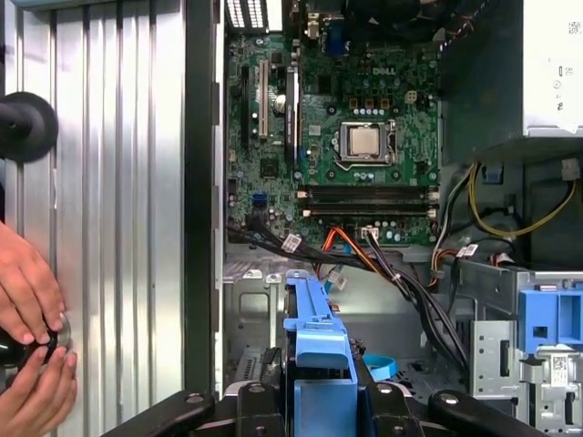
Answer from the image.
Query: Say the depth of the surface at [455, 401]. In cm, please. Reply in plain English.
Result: The z-distance from the camera to the surface at [455, 401] is 10.4 centimeters.
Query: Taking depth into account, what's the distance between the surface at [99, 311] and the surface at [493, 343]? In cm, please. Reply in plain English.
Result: Taking depth into account, the surface at [99, 311] and the surface at [493, 343] are 42.2 centimeters apart.
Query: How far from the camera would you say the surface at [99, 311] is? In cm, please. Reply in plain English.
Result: Measured from the camera, the surface at [99, 311] is 43.6 centimeters away.
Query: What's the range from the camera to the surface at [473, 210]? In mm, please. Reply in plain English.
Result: The camera is separated from the surface at [473, 210] by 392 millimeters.
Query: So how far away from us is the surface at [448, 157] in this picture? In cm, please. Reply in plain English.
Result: The surface at [448, 157] lies at roughly 41.4 centimeters from the camera.
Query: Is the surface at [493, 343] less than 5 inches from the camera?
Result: no
